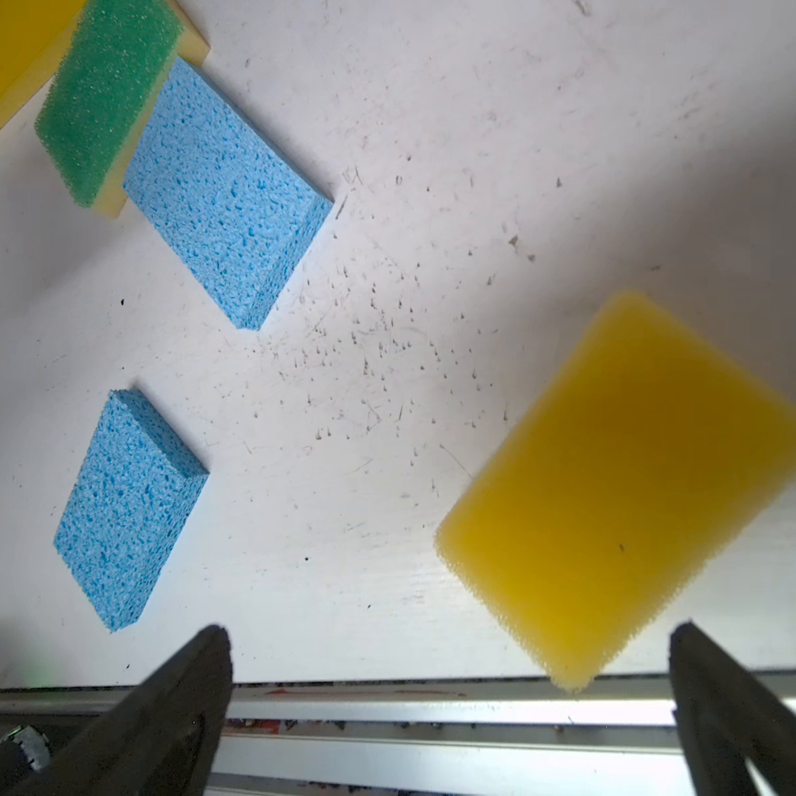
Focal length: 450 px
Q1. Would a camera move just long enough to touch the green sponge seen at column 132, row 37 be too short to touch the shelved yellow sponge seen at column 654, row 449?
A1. no

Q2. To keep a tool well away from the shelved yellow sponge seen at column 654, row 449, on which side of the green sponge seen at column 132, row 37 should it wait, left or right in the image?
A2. left

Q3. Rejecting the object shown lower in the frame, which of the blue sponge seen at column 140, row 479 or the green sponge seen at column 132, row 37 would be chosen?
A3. the green sponge

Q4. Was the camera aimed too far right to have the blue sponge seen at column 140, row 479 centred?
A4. yes

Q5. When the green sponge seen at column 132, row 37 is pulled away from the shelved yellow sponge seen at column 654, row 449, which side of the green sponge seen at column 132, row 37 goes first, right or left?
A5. left

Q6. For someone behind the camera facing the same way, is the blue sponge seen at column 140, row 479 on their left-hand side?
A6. yes

